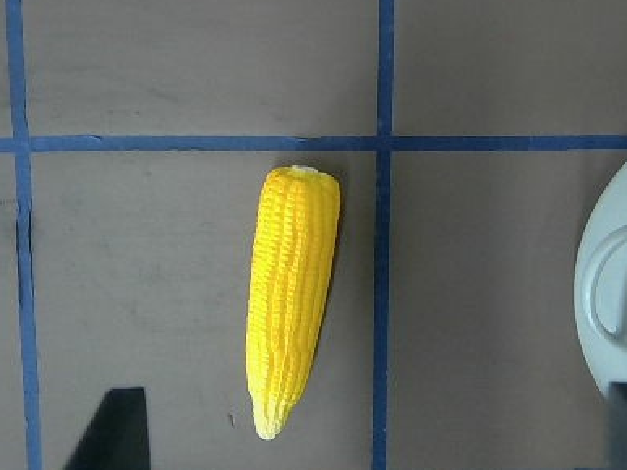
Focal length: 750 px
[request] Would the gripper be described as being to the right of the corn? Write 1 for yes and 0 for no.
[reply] 1
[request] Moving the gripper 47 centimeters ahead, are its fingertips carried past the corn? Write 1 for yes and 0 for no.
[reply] 1
